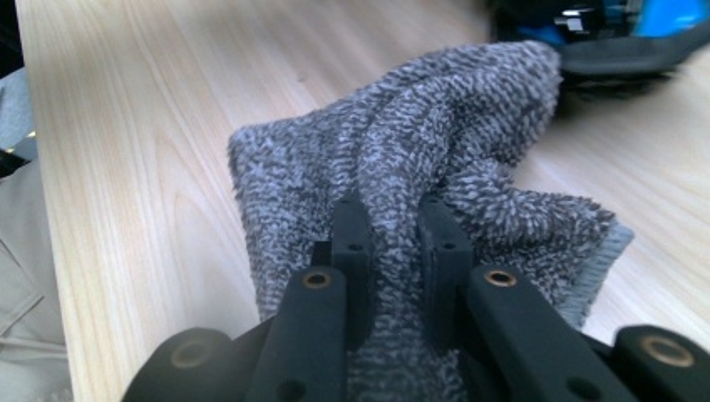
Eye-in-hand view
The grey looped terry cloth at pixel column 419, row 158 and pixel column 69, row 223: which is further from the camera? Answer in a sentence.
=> Between the grey looped terry cloth at pixel column 419, row 158 and pixel column 69, row 223, the greater distance from the camera belongs to pixel column 69, row 223.
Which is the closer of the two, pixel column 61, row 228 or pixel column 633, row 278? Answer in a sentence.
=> In the comparison between pixel column 61, row 228 and pixel column 633, row 278, the closer to the camera is pixel column 633, row 278.
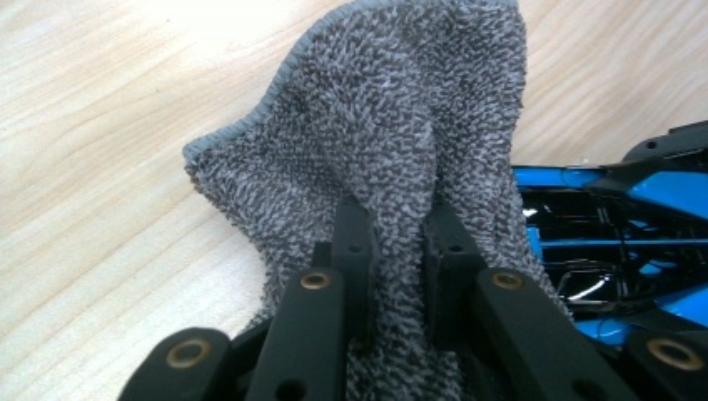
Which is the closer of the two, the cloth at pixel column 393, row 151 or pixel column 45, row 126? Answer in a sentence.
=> In the comparison between the cloth at pixel column 393, row 151 and pixel column 45, row 126, the closer to the camera is the cloth at pixel column 393, row 151.
